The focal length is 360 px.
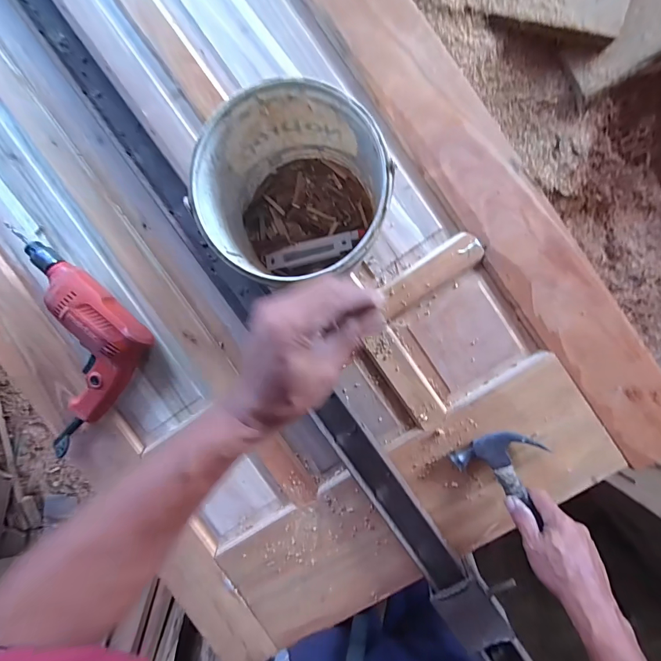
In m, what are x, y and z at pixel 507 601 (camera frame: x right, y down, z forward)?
(0.566, 0.868, 1.142)

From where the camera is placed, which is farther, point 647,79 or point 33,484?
point 33,484

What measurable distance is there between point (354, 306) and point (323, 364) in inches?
1.83

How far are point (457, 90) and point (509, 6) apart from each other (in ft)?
1.655

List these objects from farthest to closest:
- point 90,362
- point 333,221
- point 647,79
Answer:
1. point 647,79
2. point 90,362
3. point 333,221

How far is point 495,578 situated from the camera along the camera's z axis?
115.9 cm

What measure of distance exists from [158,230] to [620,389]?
0.702m

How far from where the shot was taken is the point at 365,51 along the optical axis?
1.593 feet

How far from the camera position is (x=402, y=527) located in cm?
54.9

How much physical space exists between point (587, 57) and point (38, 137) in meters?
1.098

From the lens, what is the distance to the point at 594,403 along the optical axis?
1.658 feet

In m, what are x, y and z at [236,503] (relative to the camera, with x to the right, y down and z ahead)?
(-0.155, 0.287, 0.590)

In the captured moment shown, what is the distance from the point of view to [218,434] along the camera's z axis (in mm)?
255

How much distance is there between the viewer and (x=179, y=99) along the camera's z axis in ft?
1.691

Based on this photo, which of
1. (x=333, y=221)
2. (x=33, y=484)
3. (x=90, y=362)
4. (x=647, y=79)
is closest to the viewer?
(x=333, y=221)

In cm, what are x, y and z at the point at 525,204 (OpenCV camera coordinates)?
(26.2, -17.0, 47.9)

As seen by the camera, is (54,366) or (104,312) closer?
(104,312)

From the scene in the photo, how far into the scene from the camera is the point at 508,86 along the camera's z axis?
833mm

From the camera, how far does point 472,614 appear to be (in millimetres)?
507

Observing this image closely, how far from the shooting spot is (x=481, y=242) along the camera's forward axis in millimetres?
494

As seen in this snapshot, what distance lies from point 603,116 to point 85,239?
46.21 inches

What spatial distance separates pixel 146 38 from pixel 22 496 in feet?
6.265

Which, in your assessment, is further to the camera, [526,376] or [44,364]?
[44,364]
